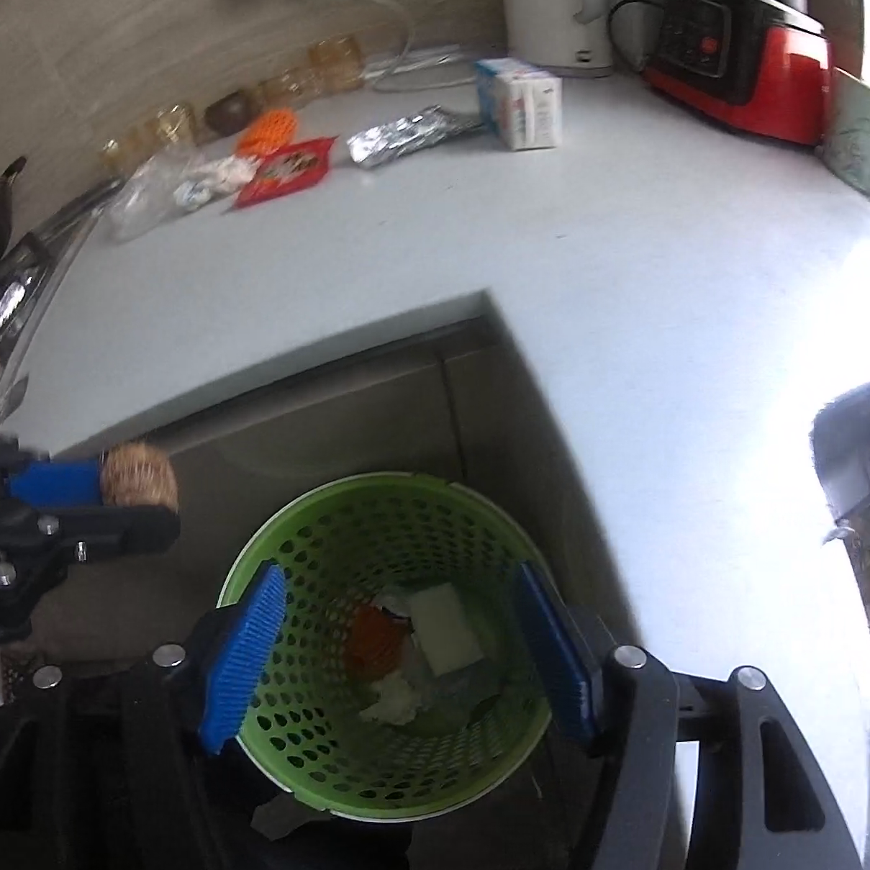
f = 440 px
vertically in the picture, does the brown hairy round husk go down or up to reach the white block near (445, 627)?
down
From what you can see, is the white block near (445, 627) narrow enough to fit between fingers opened to 4 centimetres?
no
If someone dragged the white block near (445, 627) to the brown hairy round husk, would that drag bring the object closer to the camera or farther from it?
closer
right or left: where does the white block near (445, 627) have to go to get to the brown hairy round husk?
left
What depth direction, closer to the camera or farther from it, takes the green perforated waste basket near (471, 516) to the white block near (445, 627)?
farther
